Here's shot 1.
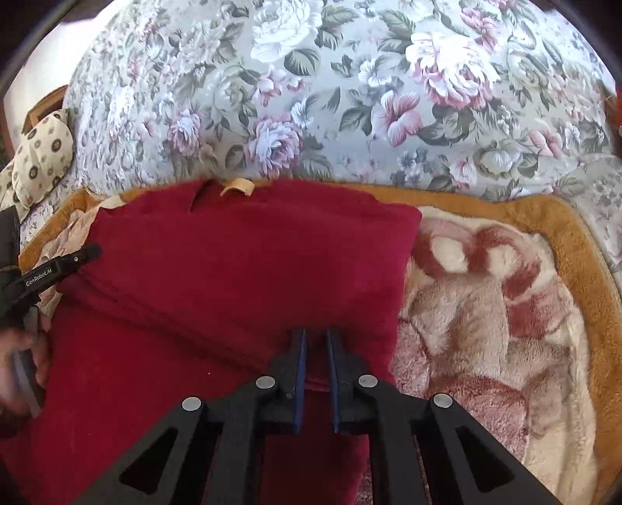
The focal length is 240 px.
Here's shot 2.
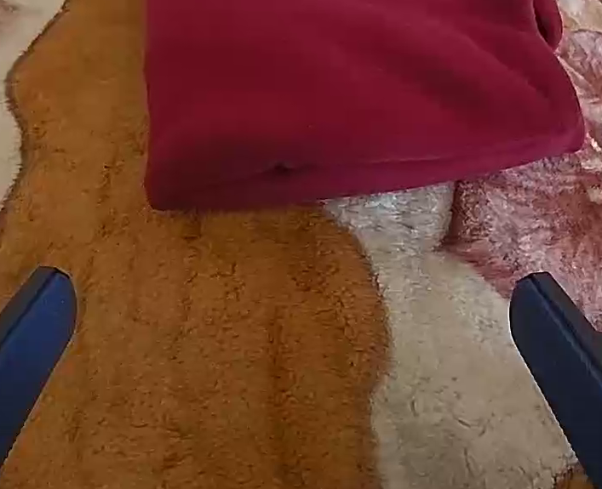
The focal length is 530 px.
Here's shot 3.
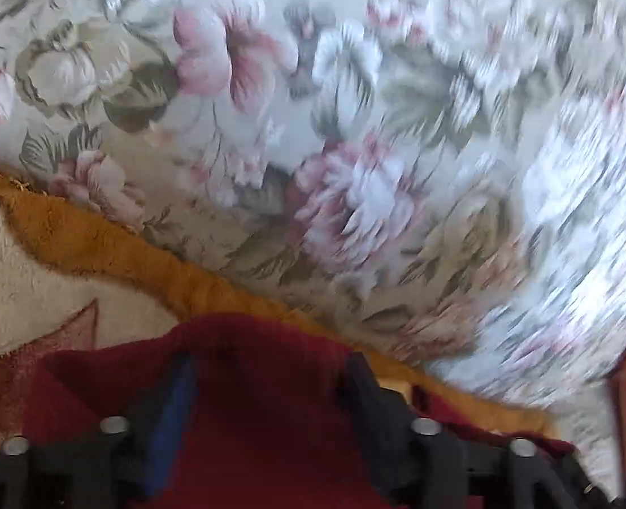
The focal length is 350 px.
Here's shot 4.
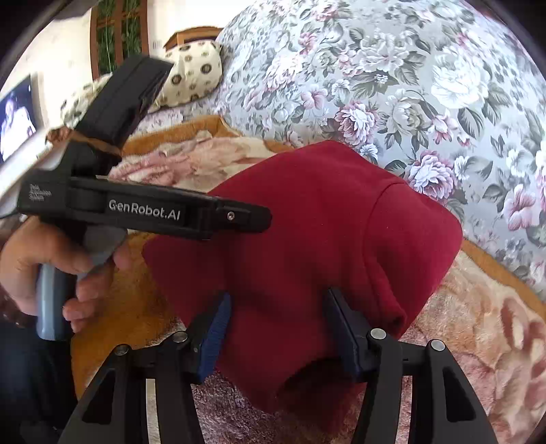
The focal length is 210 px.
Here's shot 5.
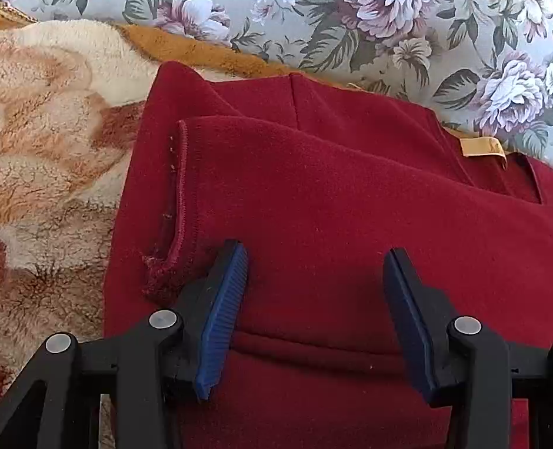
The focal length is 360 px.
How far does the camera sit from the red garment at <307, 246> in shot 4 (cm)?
13.1
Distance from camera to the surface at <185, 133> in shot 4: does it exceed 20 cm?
yes
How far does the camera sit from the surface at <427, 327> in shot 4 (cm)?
11.8
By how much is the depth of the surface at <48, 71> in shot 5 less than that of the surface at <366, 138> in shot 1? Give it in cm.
6.5
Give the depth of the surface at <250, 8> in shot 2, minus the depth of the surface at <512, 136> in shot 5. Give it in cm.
-9.2
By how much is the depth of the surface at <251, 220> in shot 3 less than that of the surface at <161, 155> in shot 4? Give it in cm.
20.9
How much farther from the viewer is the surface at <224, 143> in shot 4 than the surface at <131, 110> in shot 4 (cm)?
34.2
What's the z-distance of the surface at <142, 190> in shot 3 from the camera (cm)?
17.3
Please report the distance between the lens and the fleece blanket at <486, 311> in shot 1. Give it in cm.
12.6
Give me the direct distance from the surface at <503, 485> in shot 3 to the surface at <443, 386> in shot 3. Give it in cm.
30.7
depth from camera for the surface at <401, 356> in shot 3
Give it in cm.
29.6
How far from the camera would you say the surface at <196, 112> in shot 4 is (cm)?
53.0
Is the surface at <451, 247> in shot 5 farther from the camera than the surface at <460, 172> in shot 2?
no
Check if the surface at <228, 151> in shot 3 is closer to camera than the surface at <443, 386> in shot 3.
yes
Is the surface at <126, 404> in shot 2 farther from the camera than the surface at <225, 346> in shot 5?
yes
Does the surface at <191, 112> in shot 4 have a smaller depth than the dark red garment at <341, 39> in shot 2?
no
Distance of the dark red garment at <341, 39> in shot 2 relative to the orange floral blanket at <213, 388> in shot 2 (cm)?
13.2
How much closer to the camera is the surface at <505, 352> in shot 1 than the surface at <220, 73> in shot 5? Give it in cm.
11.3
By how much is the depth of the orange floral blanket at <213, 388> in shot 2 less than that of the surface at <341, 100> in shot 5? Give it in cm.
4.7
